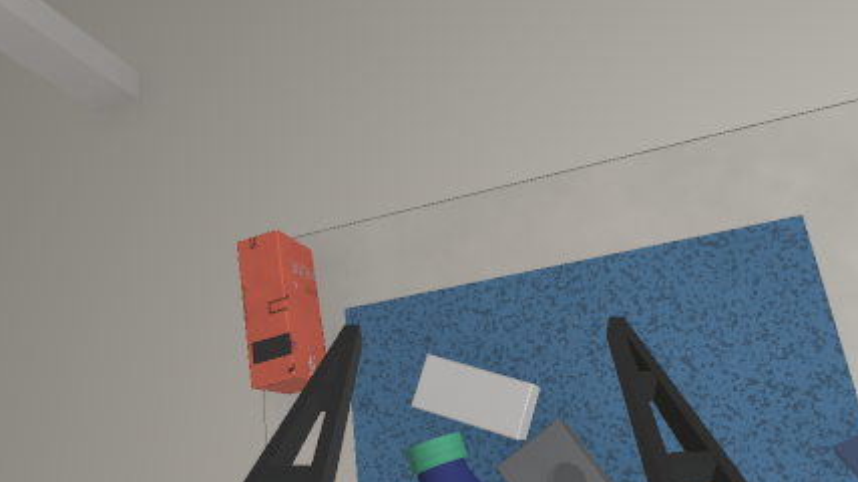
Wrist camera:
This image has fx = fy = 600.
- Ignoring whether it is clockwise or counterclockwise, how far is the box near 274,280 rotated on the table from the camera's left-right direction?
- 79 degrees
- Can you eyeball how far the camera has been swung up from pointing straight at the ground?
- 27 degrees
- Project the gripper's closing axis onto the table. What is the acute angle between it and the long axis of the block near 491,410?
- 19 degrees
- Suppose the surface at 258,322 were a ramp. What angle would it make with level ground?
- 0 degrees
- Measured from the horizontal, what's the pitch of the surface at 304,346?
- 90 degrees
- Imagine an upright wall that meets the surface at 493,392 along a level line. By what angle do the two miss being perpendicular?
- 0 degrees
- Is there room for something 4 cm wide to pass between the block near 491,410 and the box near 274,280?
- yes
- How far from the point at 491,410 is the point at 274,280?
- 15 cm
